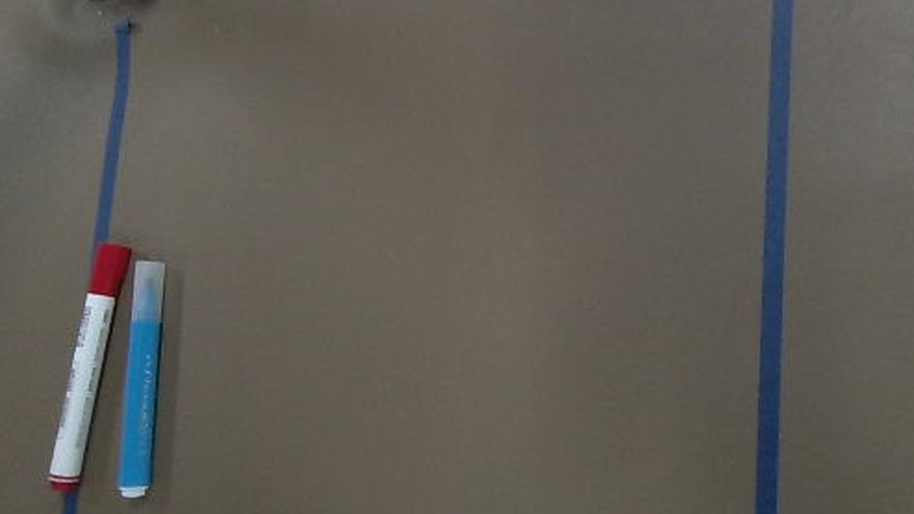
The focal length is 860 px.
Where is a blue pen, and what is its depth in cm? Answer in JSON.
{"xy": [151, 273], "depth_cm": 49.9}
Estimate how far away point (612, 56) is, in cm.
45.6
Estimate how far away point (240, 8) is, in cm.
52.0
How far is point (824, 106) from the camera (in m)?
0.424
